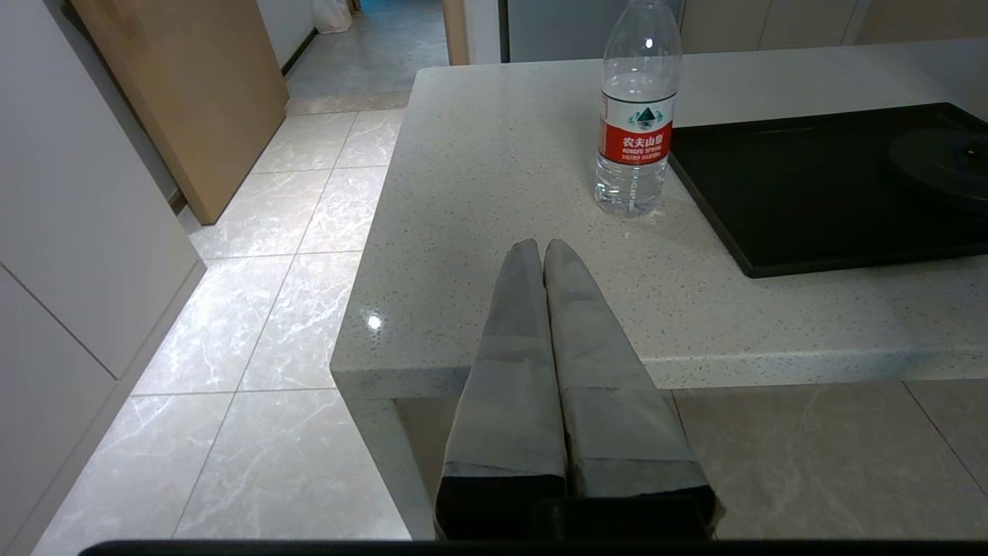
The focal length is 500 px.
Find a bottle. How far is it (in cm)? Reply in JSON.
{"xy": [643, 52], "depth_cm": 41.4}
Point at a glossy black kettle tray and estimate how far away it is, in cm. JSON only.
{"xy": [807, 207], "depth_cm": 50.3}
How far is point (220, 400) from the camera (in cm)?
142.1
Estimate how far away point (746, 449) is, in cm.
116.3
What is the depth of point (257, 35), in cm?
256.7
